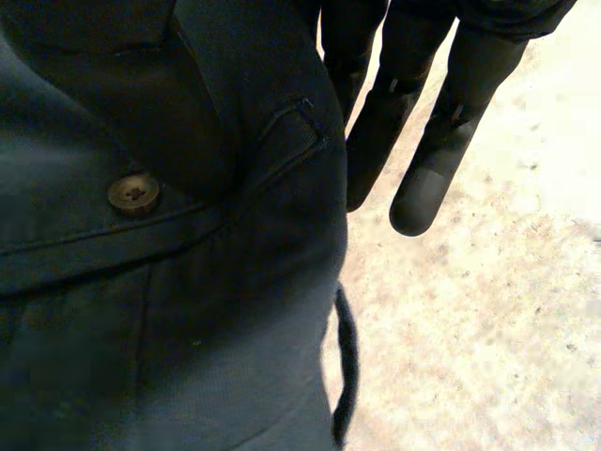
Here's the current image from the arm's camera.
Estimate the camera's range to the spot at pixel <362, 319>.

55.7 cm.

